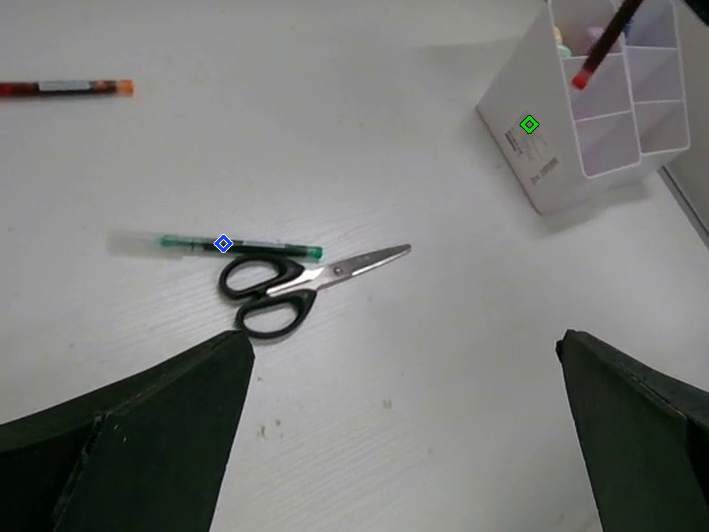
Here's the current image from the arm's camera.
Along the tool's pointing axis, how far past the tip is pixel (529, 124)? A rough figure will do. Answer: 35cm
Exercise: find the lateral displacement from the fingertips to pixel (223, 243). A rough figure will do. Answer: left: 14cm
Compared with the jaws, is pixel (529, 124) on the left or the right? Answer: right
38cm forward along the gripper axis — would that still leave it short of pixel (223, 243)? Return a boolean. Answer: false
